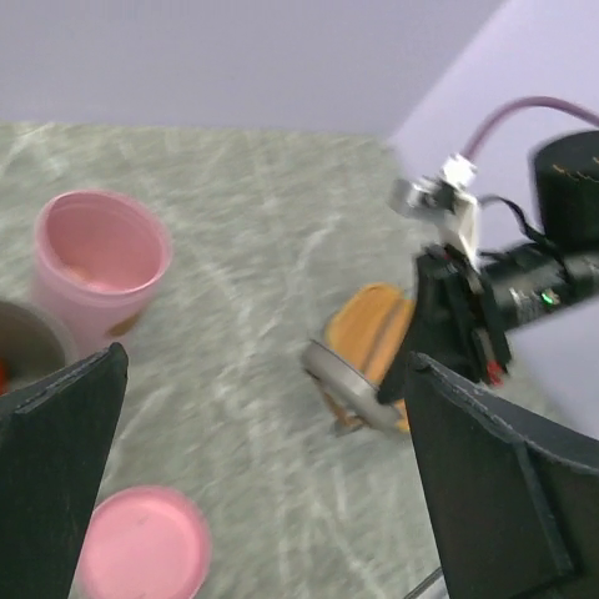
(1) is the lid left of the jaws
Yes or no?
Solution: yes
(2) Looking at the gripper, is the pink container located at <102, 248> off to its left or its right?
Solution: left
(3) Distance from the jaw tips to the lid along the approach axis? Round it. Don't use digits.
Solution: three centimetres
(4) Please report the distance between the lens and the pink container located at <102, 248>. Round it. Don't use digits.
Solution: forty-eight centimetres
